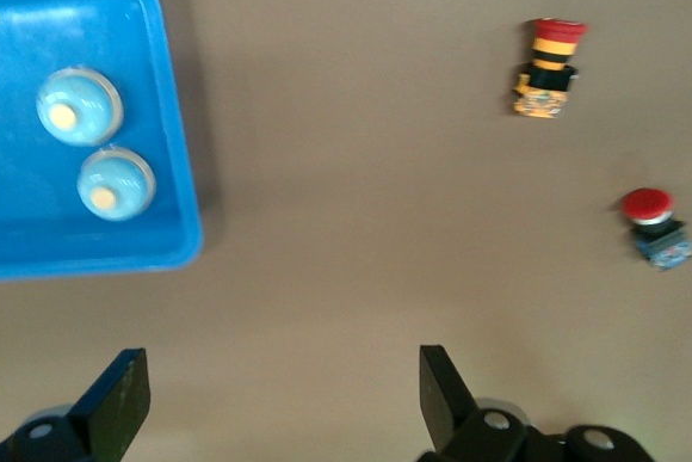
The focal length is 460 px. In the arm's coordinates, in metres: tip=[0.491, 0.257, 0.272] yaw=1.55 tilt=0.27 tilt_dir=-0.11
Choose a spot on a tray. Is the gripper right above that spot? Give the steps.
Tray: pixel (10, 26)
Going straight down, the gripper lands at: (305, 138)
Offset right in the picture ≈ -0.243 m
Offset up in the picture ≈ 0.101 m
Picture right, in the arm's axes = (cos(yaw), sin(yaw)) = (cos(1.55), sin(1.55)) = (0.021, 1.000)
Picture up, in the arm's axes = (-sin(yaw), cos(yaw)) = (-1.000, 0.021)
Move = offset right × picture right + offset up × picture up = -0.243 × (0.021, 1.000) + 0.101 × (-1.000, 0.021) = (-0.106, -0.241) m
Goal = tip + move = (0.491, 0.257) + (-0.106, -0.241) = (0.385, 0.016) m
Distance to move = √((-0.106)² + (-0.241)²) = 0.263 m
Lined up (within 0.02 m)? 0.263 ≥ 0.02, so no
